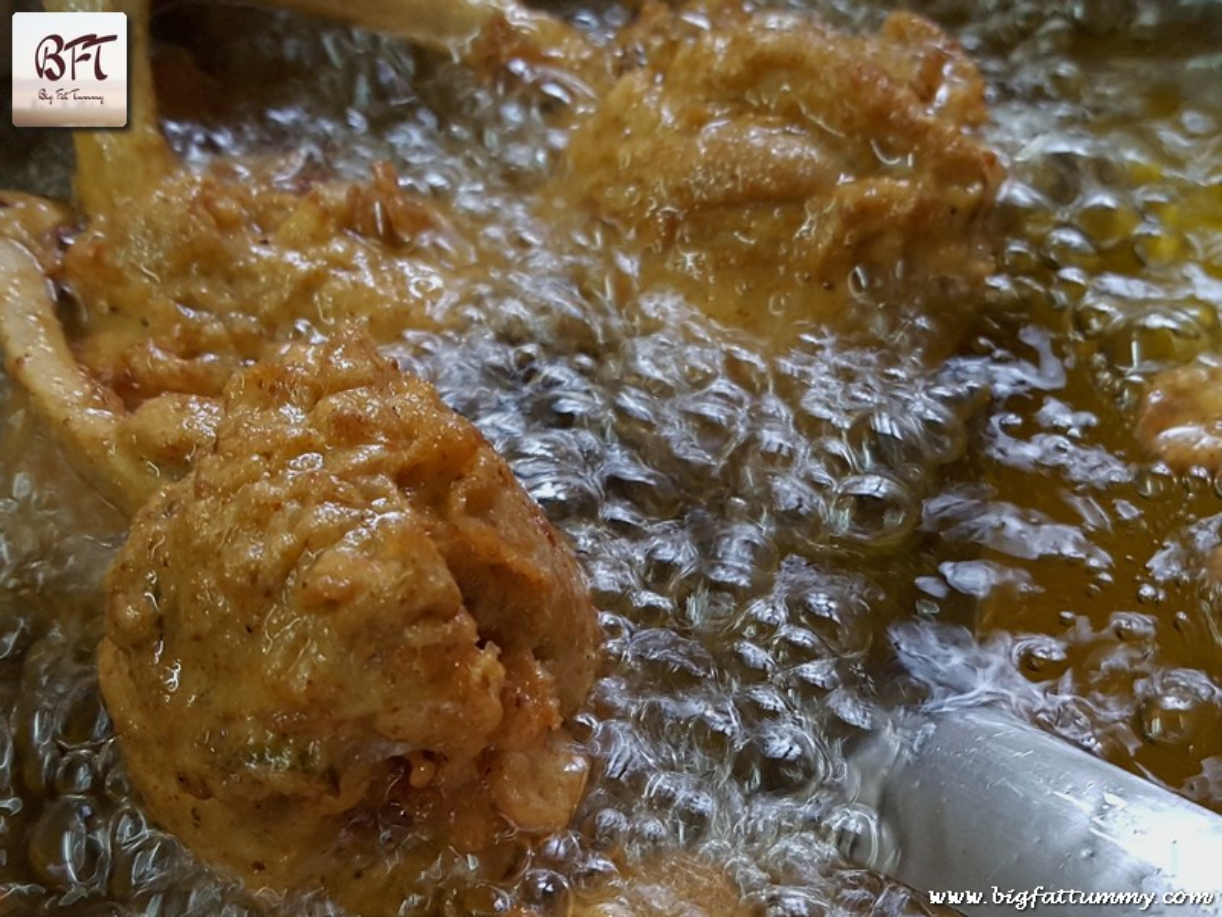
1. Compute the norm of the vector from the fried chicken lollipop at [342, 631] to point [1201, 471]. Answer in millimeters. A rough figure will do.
103
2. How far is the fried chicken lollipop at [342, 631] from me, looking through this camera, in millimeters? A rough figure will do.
155
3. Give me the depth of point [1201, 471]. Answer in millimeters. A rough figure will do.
200
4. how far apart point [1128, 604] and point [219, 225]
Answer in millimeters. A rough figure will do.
114
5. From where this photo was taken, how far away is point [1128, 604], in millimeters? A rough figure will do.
193
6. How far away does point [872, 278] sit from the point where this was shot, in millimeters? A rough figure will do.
212
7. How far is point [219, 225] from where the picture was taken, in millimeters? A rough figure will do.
208
